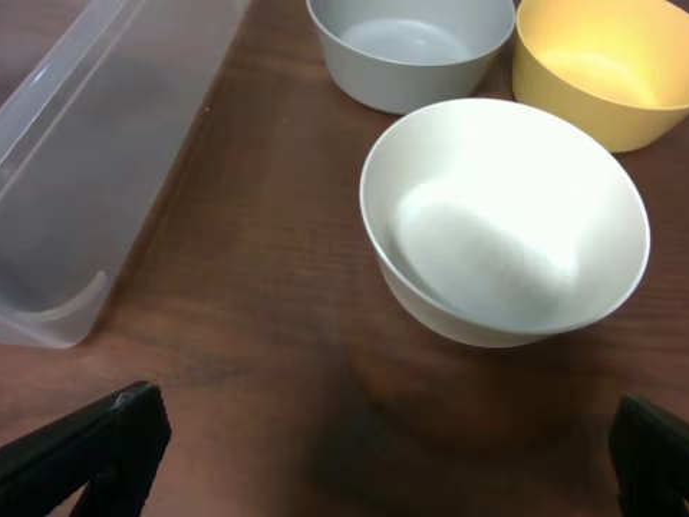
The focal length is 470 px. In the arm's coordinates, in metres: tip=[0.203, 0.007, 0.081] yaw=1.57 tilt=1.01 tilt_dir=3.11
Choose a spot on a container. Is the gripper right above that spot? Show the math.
Container: pixel (68, 79)
Where the gripper would land: (369, 487)
Offset right in the image ≈ -0.102 m
Offset up in the image ≈ 0.106 m
Image right, in the arm's axes = (cos(yaw), sin(yaw)) = (cos(1.57), sin(1.57)) = (0.001, 1.000)
Image up, in the arm's axes = (-sin(yaw), cos(yaw)) = (-1.000, 0.001)
Move = offset right × image right + offset up × image up = -0.102 × (0.001, 1.000) + 0.106 × (-1.000, 0.001) = (-0.106, -0.102) m
New position = tip + move = (0.203, 0.007) + (-0.106, -0.102) = (0.097, -0.095) m
Length of the move = √((-0.106)² + (-0.102)²) = 0.147 m
Lined up (within 0.02 m)? 0.147 ≥ 0.02, so no
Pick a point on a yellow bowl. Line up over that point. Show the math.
Yellow bowl: pixel (620, 62)
Where the gripper would land: (369, 487)
Offset right in the image ≈ 0.162 m
Offset up in the image ≈ 0.256 m
Image right, in the arm's axes = (cos(yaw), sin(yaw)) = (cos(1.57), sin(1.57)) = (0.001, 1.000)
Image up, in the arm's axes = (-sin(yaw), cos(yaw)) = (-1.000, 0.001)
Move = offset right × image right + offset up × image up = 0.162 × (0.001, 1.000) + 0.256 × (-1.000, 0.001) = (-0.256, 0.162) m
New position = tip + move = (0.203, 0.007) + (-0.256, 0.162) = (-0.053, 0.169) m
Length of the move = √((-0.256)² + 0.162²) = 0.303 m
Already lined up (within 0.02 m)? 0.303 ≥ 0.02, so no
